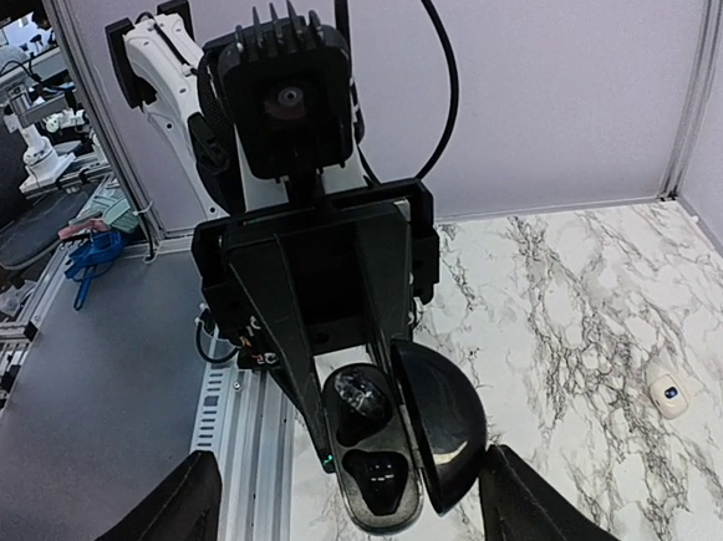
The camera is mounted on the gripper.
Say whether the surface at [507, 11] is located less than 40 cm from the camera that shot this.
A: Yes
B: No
B
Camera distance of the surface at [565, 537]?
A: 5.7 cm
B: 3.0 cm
A
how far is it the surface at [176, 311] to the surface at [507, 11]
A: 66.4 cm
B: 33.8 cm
A
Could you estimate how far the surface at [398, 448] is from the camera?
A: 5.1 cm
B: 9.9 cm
B
